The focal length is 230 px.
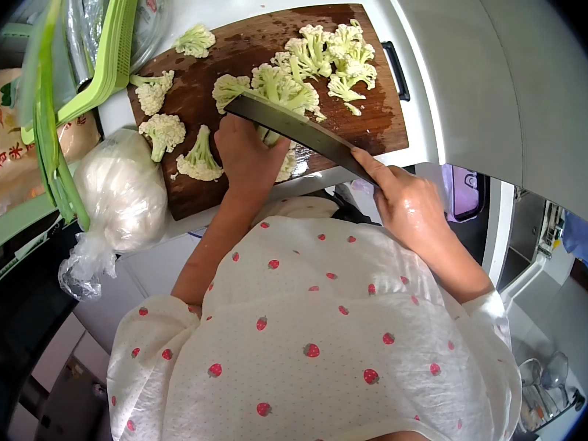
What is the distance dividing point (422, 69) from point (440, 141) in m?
0.14

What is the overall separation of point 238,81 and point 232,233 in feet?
0.74

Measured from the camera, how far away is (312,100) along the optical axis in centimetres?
29.3

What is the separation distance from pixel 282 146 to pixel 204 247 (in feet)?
0.54

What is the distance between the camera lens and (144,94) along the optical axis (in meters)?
0.24

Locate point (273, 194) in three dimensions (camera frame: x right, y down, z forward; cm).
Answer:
(-3.6, -4.5, 38.9)

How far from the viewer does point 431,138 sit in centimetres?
35.9

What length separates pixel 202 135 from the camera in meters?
0.31

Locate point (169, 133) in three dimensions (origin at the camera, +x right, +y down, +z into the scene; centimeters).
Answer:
(-17.7, -12.7, 27.3)

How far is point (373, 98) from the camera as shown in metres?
0.33

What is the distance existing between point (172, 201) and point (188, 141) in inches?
4.39

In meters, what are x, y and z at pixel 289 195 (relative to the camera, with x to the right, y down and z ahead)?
(-0.008, -0.044, 0.392)

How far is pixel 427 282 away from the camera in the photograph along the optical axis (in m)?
0.19

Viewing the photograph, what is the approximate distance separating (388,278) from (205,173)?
269 mm

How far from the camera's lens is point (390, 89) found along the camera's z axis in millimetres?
327

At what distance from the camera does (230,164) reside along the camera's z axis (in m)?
0.27

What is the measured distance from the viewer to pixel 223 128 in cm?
25.9
